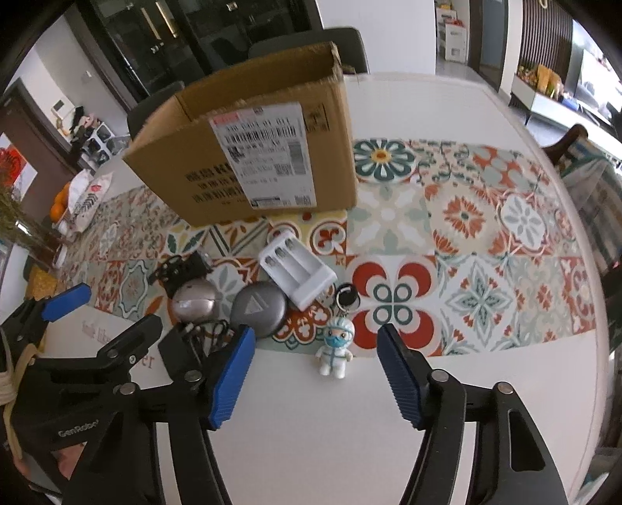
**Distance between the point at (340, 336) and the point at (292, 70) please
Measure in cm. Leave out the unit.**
30.1

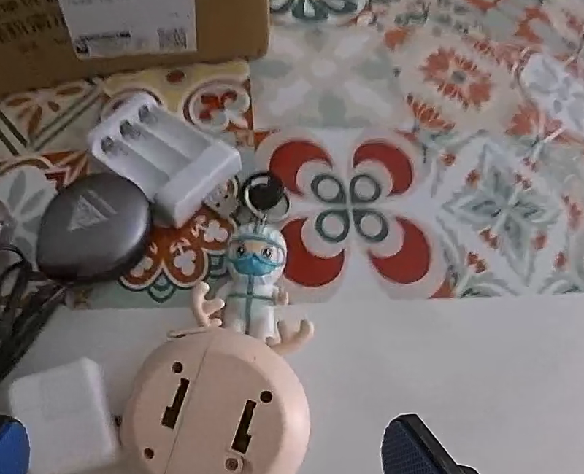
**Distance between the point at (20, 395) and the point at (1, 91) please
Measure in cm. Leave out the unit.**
20.9

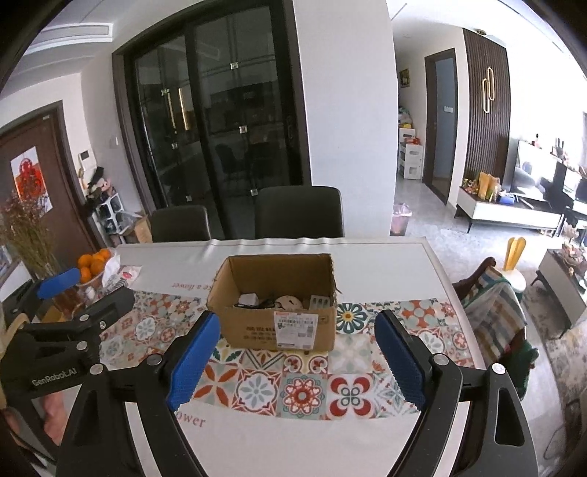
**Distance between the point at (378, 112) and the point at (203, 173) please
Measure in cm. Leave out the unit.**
141.4

